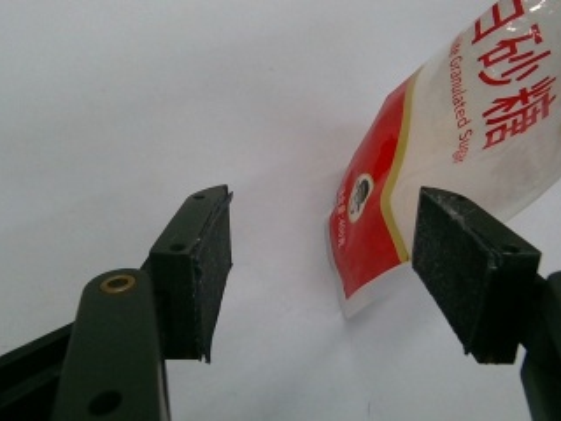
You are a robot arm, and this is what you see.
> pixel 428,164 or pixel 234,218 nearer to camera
Pixel 428,164.
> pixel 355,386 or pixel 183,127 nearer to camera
Pixel 355,386.
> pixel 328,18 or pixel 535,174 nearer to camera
Pixel 535,174.
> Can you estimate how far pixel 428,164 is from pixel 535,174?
~34 mm.
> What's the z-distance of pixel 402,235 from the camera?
~124 mm.
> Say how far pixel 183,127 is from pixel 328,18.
~155 mm.
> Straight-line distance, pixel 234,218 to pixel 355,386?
~95 mm.
